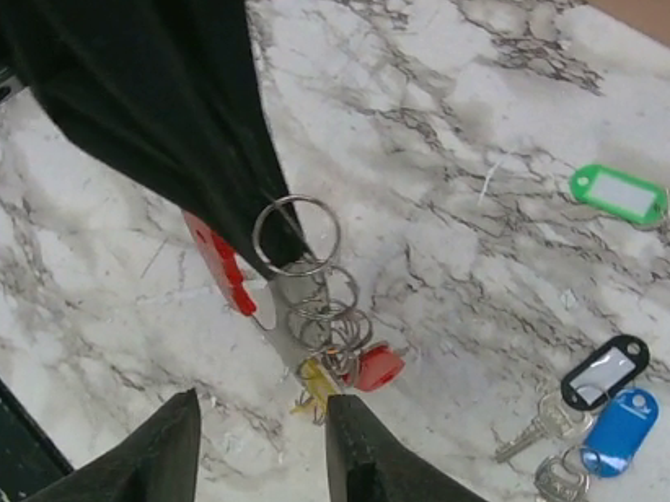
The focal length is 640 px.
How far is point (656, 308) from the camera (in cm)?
32.5
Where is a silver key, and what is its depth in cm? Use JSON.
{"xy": [561, 484], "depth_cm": 32.4}
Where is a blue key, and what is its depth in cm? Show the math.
Pixel: (626, 419)
Edge pixels: (593, 474), (644, 391)
Span in pixels = sqrt((644 - 593)**2 + (474 - 391)**2) = 97 px
Actual span ~ 4.9 cm
Distance from the camera = focal length * actual span / span in pixels = 640 * 4.9 / 97 = 32.3 cm
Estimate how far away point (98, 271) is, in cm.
43.8
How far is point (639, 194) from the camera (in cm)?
33.2
